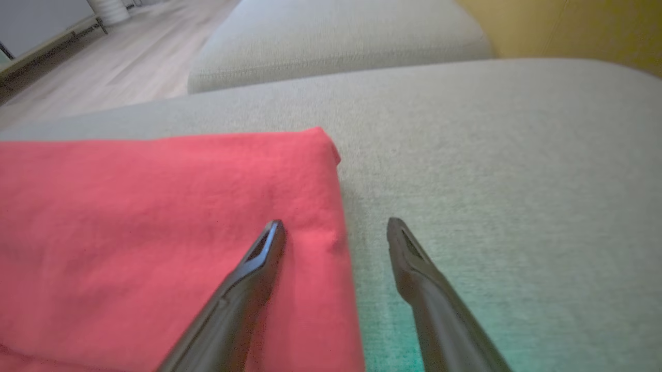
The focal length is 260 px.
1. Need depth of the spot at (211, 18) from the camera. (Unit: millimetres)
1949 millimetres.
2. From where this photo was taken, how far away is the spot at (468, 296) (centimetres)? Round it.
Estimated at 11 centimetres.
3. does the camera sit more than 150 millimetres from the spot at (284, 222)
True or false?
False.
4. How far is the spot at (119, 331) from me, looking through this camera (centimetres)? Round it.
The depth is 9 centimetres.
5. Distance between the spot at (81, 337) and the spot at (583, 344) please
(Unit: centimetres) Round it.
Roughly 19 centimetres in a straight line.
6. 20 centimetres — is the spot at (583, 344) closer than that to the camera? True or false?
True.
